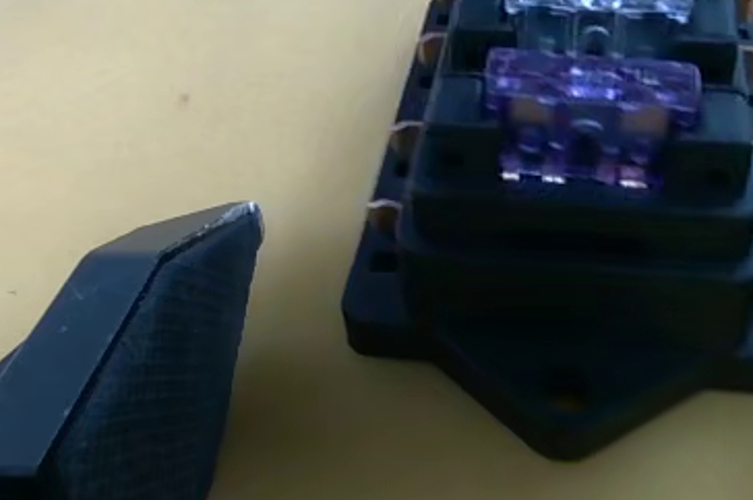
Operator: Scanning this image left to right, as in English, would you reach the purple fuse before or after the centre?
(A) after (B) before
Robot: A
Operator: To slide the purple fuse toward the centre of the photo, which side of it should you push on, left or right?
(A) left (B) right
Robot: B
